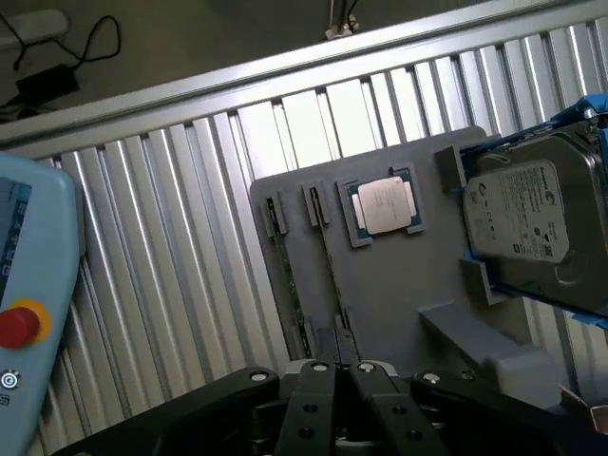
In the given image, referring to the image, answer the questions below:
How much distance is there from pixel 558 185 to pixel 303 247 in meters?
0.19

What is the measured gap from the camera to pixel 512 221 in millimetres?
246

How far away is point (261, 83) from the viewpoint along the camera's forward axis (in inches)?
12.94

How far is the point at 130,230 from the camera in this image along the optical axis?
0.33 m

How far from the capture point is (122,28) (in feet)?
3.85

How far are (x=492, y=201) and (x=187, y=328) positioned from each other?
270 mm

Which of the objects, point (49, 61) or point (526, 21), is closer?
point (526, 21)

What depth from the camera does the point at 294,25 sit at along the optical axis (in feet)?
3.82

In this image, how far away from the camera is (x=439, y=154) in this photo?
0.31m

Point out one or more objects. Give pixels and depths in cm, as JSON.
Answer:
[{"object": "tabletop", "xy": [161, 248], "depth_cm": 33.2}, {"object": "grey holder", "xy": [409, 284], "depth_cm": 32.3}, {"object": "ram", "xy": [290, 280], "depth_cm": 32.1}]

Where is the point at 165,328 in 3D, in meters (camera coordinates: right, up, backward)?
(-0.123, -0.086, -0.333)

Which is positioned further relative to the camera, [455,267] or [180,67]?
[180,67]

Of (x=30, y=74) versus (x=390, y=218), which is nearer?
(x=390, y=218)

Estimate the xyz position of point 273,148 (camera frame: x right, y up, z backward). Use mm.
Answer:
(-26, 73, -328)

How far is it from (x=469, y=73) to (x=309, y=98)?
5.59 inches

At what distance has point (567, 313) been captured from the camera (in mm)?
330

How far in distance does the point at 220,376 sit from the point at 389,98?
28.9cm

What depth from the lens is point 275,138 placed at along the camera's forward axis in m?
0.33
